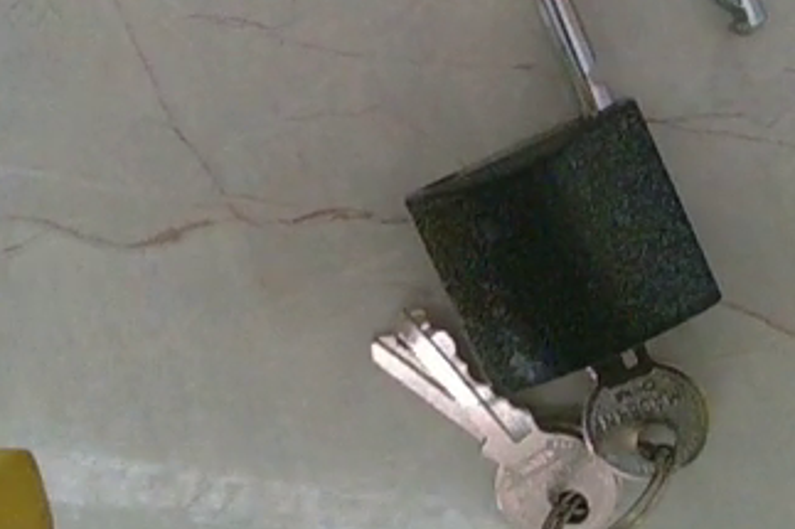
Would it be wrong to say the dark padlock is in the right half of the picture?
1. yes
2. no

2.

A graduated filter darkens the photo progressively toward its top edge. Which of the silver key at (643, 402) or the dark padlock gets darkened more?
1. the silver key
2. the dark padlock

2.

